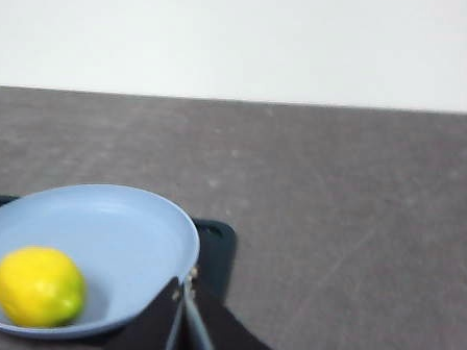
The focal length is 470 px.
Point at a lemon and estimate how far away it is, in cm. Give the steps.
Location: (38, 285)
Endpoints: (38, 246), (38, 327)
Size in the image = 327 - 246 = 81 px
Physical size ≈ 5.6 cm
Distance = focal length * physical size / size in the image = 470 * 5.6 / 81 = 32.5 cm
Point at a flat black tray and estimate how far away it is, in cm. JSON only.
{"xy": [217, 247], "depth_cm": 42.3}
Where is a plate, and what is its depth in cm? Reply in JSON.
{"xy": [123, 232], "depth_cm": 43.0}
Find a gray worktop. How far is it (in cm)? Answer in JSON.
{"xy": [365, 232], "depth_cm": 44.7}
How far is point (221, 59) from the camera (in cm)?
72.8
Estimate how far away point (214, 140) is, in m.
0.629
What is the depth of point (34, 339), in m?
0.341
